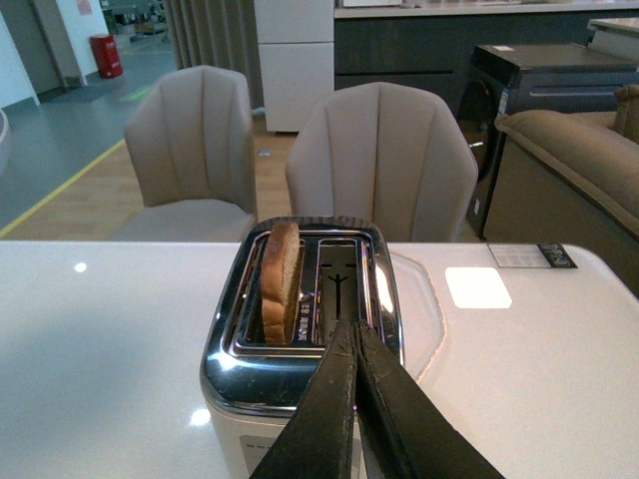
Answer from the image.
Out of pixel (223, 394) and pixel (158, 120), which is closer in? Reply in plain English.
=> Pixel (223, 394) is nearer the lens.
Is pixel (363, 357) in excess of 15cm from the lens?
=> no
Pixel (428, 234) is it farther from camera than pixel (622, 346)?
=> yes
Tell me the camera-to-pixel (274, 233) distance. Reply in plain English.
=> Depth: 35.6cm.
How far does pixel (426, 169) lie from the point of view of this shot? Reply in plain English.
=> Pixel (426, 169) sits about 109.2cm away.
